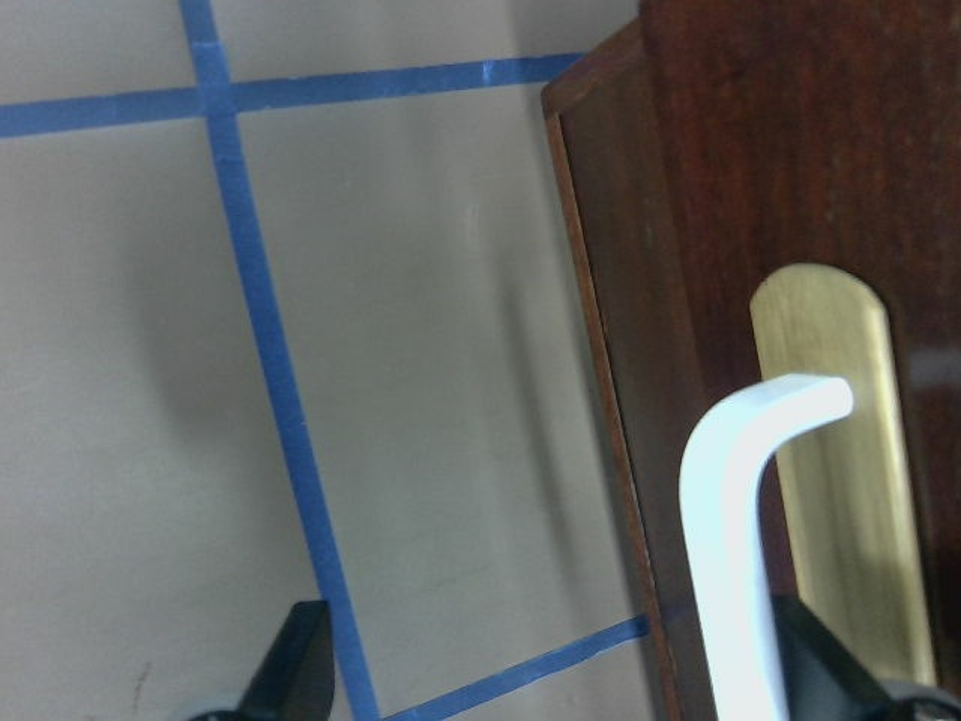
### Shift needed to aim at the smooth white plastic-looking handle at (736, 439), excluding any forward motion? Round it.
4 centimeters to the right, 5 centimeters up

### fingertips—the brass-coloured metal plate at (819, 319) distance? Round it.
about 9 centimeters

